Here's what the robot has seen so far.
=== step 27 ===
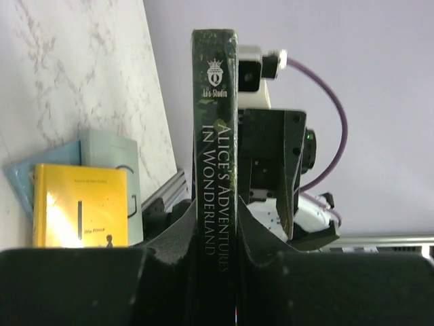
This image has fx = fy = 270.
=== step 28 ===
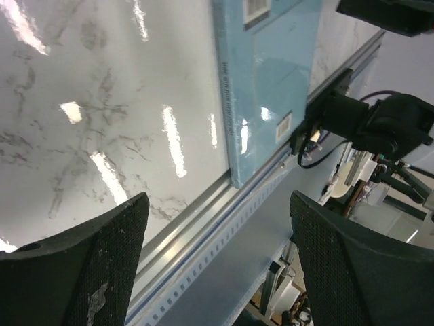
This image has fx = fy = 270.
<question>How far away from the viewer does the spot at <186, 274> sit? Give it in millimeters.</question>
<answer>317 mm</answer>
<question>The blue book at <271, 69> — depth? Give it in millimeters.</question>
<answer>238 mm</answer>
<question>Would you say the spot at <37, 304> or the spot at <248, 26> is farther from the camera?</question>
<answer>the spot at <248, 26></answer>
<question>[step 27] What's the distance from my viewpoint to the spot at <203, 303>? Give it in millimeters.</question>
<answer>95 mm</answer>
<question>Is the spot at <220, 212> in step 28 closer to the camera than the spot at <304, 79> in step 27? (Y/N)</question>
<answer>Y</answer>
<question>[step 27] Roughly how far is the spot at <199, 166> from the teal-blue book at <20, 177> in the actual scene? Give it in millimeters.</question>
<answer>361 mm</answer>
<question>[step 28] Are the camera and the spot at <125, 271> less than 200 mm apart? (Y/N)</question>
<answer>Y</answer>
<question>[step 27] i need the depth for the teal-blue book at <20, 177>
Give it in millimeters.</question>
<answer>343 mm</answer>
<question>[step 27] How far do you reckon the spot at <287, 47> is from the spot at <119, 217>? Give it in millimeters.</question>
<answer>625 mm</answer>
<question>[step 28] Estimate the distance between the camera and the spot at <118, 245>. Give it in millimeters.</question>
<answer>108 mm</answer>
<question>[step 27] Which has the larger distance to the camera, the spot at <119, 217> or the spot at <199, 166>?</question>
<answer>the spot at <119, 217></answer>
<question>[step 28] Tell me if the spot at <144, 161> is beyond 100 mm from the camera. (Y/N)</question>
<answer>Y</answer>
